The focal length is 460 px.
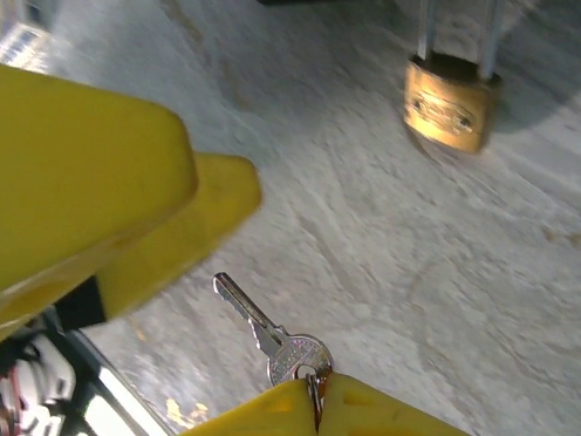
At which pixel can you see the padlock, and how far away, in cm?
[452,101], 14.2 cm

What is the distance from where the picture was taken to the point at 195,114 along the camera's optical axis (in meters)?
0.240

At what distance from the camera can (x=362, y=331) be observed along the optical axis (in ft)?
0.582

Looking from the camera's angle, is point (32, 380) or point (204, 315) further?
point (32, 380)

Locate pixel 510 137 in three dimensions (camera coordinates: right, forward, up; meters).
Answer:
(0.074, 0.151, 0.027)

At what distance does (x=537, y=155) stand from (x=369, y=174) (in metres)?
0.060

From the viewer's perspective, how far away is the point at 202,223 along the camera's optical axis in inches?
5.29

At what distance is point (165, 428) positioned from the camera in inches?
9.44

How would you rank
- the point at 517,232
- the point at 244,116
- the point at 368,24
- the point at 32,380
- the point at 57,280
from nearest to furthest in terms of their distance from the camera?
the point at 57,280
the point at 517,232
the point at 368,24
the point at 244,116
the point at 32,380

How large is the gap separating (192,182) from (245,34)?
0.564 feet

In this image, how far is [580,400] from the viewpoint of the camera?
13.4 cm

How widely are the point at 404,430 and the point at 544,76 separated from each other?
0.128 m

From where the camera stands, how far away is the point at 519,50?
0.151 meters

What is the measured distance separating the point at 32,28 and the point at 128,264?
0.877 feet

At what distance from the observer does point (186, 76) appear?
0.805ft

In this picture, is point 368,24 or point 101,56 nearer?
point 368,24

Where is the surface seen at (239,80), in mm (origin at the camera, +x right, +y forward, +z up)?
(-24, 223, 66)

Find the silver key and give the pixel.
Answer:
[270, 331]

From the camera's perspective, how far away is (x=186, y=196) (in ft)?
0.233
